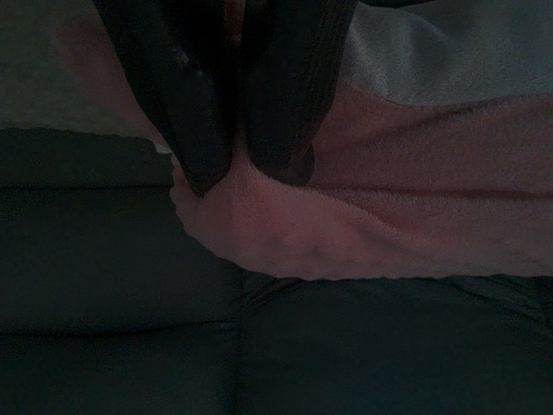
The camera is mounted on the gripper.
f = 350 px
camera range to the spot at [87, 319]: 54 centimeters
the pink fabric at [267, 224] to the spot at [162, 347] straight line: 51 centimeters
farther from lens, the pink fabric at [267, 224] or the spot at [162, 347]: the spot at [162, 347]
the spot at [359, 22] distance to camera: 8 centimeters
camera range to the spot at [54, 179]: 57 centimeters
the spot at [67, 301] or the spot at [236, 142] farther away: the spot at [67, 301]
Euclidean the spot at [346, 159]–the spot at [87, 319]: 57 centimeters
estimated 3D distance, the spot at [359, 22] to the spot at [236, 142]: 4 centimeters
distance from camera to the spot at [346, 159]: 10 centimeters
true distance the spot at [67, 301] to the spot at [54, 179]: 20 centimeters
